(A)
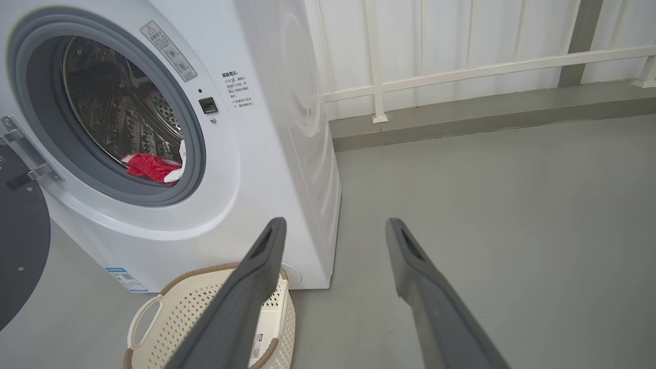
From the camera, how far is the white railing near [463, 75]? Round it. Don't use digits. One hundred thirteen centimetres.
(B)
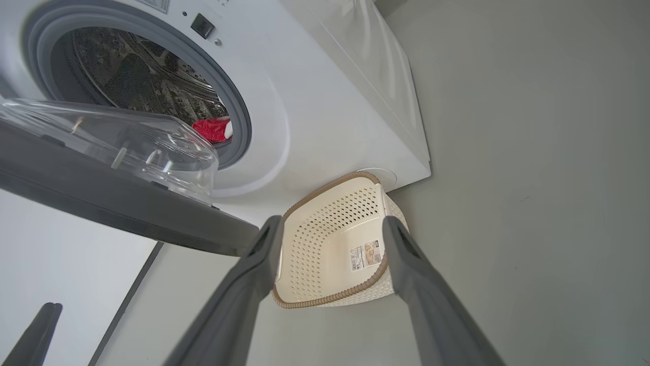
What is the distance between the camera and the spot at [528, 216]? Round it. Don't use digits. Forty centimetres.
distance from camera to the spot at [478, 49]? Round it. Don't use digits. Sixty-one centimetres.
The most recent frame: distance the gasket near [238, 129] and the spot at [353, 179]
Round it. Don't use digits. Twenty-four centimetres.
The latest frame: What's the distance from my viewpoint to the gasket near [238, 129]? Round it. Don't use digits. Forty-five centimetres.
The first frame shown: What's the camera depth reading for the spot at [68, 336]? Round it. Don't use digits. Sixty-nine centimetres.
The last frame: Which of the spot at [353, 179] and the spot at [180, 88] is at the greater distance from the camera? The spot at [180, 88].
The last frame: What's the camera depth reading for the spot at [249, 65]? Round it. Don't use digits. Thirty-four centimetres.
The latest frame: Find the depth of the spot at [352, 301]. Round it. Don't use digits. Forty-seven centimetres.
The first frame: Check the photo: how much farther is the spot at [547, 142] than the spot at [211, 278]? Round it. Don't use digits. Thirty-eight centimetres.
